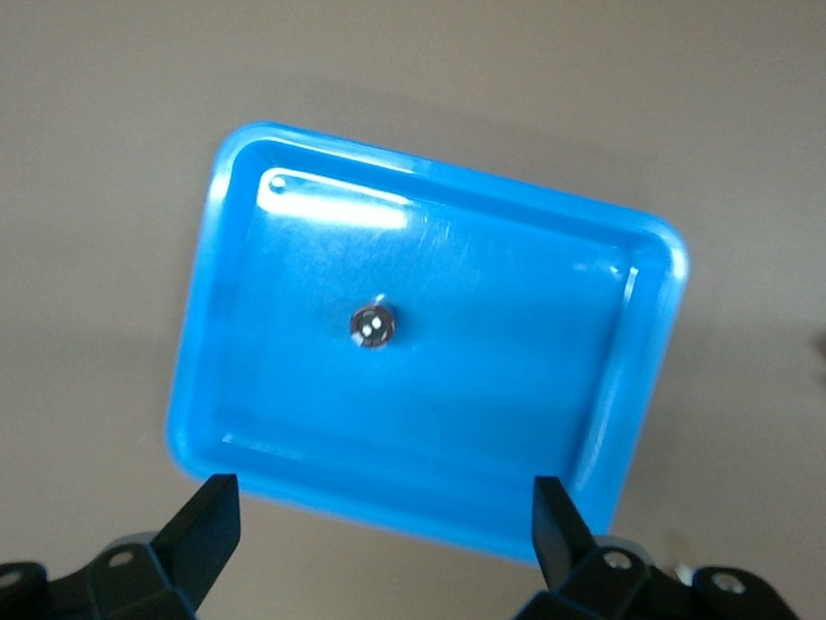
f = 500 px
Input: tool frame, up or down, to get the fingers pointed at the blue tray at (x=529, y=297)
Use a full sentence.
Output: To aim directly at the blue tray at (x=529, y=297), the end effector must shift, in its own frame, up.
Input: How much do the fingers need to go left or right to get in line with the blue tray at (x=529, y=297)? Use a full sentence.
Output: The side offset from the fingertips to the blue tray at (x=529, y=297) works out to 0.094 m to the right.
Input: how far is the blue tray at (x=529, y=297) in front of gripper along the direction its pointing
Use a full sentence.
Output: The forward offset of the blue tray at (x=529, y=297) from the gripper's fingertips along the tool axis is 0.215 m.
